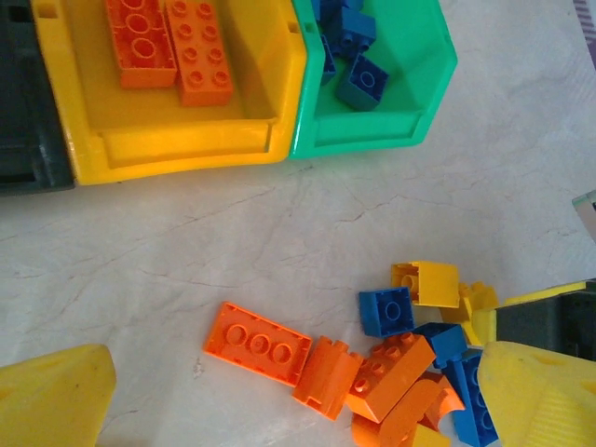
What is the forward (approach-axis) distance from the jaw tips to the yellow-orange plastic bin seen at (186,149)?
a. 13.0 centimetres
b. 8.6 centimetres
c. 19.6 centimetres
a
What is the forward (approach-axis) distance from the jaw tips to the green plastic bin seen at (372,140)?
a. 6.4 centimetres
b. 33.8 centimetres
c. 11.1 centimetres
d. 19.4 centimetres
d
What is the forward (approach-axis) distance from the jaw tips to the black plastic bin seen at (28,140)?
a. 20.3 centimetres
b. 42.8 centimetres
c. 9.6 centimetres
c
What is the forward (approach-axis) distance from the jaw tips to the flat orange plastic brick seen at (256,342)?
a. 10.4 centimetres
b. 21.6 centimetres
a
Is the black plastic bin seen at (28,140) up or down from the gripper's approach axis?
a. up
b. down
a
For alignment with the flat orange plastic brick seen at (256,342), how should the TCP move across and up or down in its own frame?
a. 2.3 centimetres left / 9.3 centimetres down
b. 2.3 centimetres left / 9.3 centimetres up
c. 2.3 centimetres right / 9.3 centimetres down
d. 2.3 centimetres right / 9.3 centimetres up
a
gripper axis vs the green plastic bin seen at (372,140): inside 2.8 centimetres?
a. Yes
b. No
b
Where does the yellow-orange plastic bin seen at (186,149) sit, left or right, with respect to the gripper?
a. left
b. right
a
